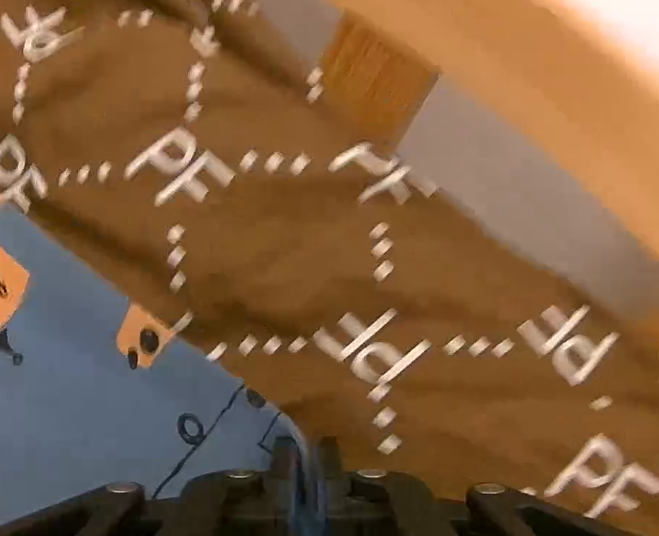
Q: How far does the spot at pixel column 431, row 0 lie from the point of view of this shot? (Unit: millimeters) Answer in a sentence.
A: Looking through the camera, the spot at pixel column 431, row 0 is about 198 mm away.
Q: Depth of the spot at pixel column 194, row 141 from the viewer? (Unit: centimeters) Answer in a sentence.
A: The camera is separated from the spot at pixel column 194, row 141 by 20.5 cm.
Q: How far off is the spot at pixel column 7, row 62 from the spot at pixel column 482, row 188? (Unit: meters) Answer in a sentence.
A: A string stretched from the spot at pixel column 482, row 188 to the spot at pixel column 7, row 62 would measure 0.211 m.
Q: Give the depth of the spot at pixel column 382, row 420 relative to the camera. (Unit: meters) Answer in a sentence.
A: The range from the camera to the spot at pixel column 382, row 420 is 0.181 m.
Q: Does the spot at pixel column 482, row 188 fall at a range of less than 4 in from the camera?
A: No.
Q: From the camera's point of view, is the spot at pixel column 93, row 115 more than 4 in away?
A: Yes.
